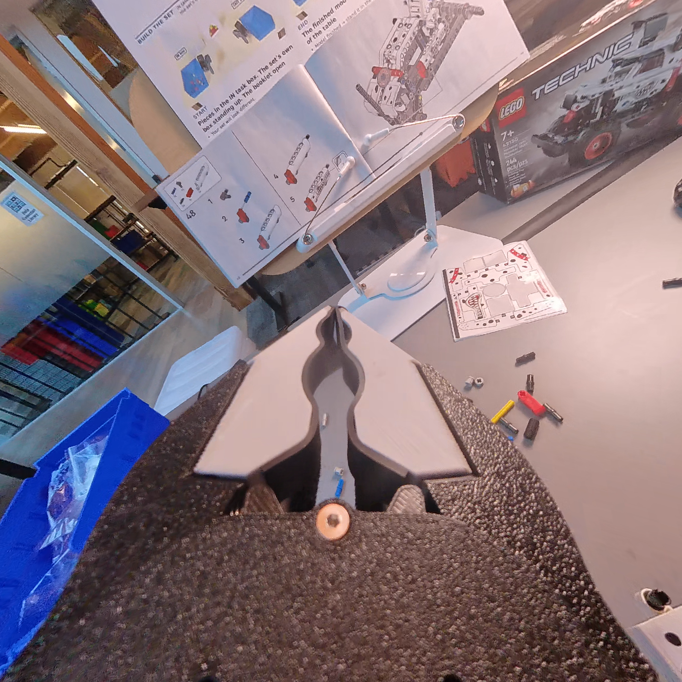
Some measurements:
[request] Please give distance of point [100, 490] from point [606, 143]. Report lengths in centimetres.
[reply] 76.0 cm
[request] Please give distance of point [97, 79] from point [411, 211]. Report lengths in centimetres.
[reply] 330.8 cm
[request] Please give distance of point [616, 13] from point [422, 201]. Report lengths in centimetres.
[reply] 184.1 cm
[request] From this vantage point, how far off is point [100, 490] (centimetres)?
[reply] 35.0 cm
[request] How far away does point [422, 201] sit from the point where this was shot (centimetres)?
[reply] 200.3 cm
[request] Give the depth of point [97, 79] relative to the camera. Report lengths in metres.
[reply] 2.734 m
